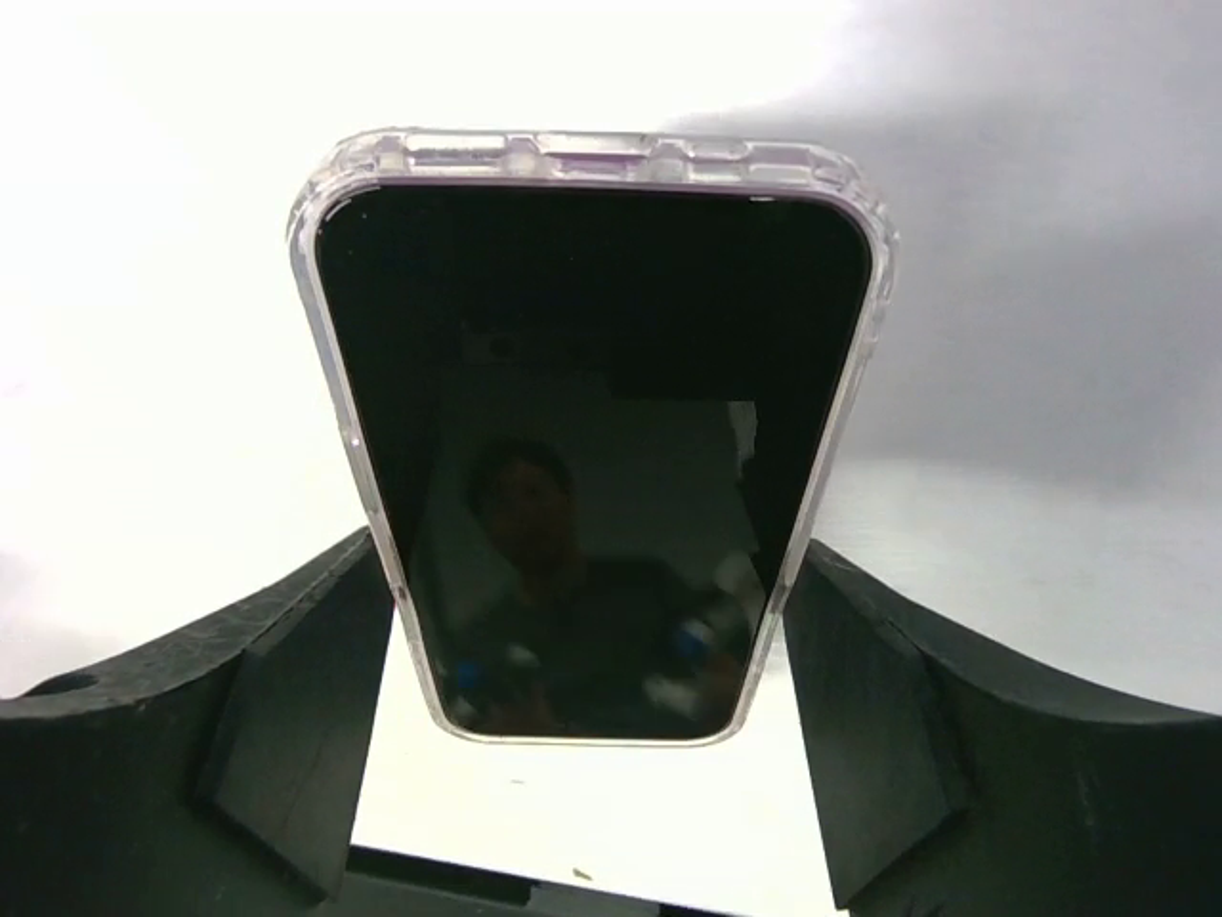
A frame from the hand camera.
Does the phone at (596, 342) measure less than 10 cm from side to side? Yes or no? yes
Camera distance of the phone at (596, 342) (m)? around 0.098 m
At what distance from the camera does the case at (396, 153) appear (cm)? around 8.4 cm
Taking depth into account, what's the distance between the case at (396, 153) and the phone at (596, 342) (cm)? around 3.3 cm
